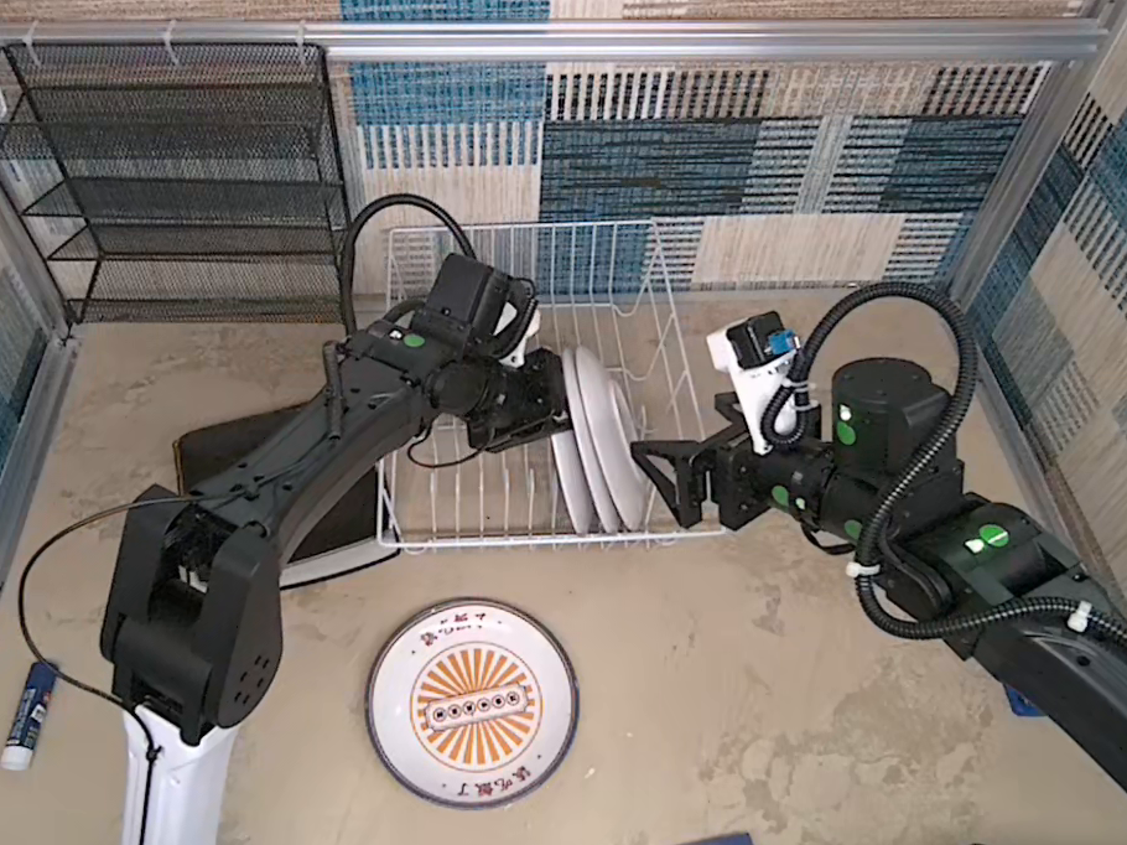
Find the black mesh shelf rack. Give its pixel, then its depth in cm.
(125, 165), 109.7 cm
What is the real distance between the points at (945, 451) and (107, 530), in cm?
83.2
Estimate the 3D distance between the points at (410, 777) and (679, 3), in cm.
79.5
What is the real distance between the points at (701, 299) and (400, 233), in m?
0.408
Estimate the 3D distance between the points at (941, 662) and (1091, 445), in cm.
30.9
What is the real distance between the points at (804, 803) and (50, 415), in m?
0.939
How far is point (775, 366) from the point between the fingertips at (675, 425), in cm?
13.5
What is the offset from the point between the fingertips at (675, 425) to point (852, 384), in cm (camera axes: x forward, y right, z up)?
-18.1, 7.0, 3.1
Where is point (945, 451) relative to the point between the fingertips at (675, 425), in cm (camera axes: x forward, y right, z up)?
-20.0, 11.7, -0.8
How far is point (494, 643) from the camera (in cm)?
91.5
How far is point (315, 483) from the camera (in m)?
0.592
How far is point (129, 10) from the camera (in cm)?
94.4
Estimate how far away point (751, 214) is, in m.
1.181
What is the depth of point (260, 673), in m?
0.571
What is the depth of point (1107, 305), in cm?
98.0
